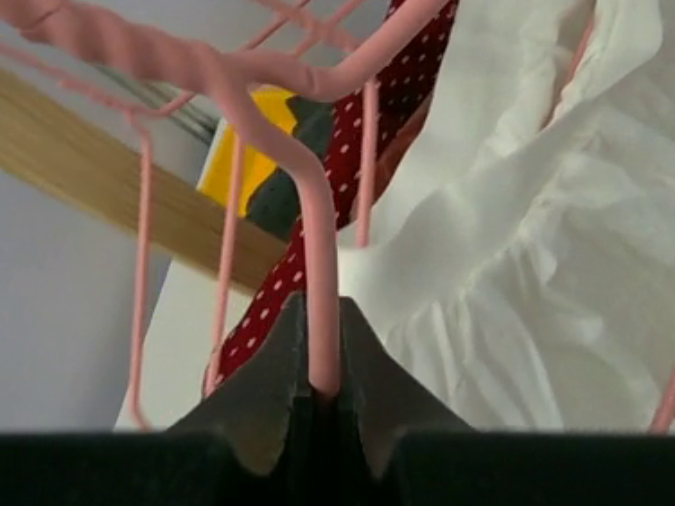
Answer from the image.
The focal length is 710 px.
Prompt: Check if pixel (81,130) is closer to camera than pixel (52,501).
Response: no

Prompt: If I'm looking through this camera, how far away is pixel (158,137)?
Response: Pixel (158,137) sits about 109.7 centimeters away.

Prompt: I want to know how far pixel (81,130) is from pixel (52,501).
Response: approx 39.9 centimeters

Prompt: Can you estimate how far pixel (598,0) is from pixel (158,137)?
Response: It's about 89.4 centimeters.

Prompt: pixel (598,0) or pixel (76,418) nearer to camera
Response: Pixel (598,0), by the look of it.

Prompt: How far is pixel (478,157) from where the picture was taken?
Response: Around 30.0 centimeters.

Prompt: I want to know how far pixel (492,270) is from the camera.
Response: Looks like 28.6 centimeters.

